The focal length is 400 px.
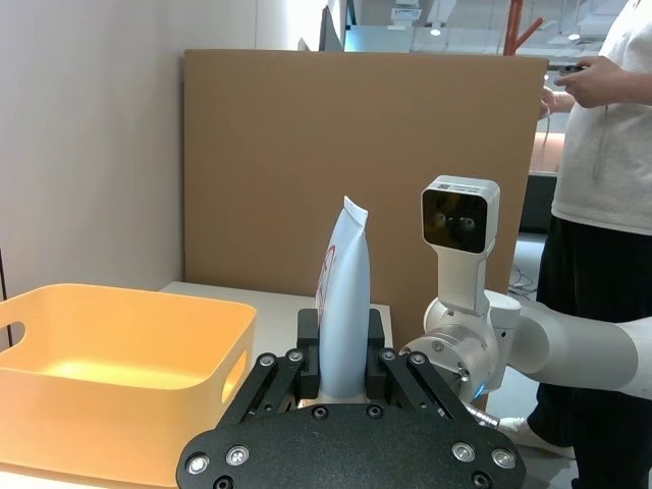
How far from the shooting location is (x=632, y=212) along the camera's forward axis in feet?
2.409

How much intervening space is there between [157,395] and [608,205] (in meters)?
0.841

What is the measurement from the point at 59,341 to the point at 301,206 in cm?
48.8

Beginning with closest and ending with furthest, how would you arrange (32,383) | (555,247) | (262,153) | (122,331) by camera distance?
(32,383)
(122,331)
(262,153)
(555,247)

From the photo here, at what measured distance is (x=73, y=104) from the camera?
1.863ft

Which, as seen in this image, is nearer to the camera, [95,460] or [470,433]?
[470,433]

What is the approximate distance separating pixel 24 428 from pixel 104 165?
0.419 meters

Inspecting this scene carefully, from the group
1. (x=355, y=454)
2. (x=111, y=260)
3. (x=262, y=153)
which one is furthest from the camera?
(x=262, y=153)

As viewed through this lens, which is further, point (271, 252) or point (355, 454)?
point (271, 252)

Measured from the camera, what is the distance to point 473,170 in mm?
764

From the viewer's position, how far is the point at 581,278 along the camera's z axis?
85.6cm

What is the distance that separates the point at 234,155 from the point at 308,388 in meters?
0.760

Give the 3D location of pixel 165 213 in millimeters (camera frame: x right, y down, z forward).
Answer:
(-339, -70, 850)

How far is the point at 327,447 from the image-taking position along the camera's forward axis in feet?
0.365

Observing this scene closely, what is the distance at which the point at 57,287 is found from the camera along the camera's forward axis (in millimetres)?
538

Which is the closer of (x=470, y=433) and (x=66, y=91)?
(x=470, y=433)

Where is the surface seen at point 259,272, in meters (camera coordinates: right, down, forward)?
(-0.148, 0.059, 0.905)

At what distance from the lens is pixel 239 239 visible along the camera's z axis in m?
0.895

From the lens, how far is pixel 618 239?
0.767 metres

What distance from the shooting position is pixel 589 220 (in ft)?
2.642

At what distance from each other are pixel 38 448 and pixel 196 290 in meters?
0.523

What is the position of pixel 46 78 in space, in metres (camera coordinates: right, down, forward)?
(-0.365, -0.219, 0.520)

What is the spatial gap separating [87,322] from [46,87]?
0.318m
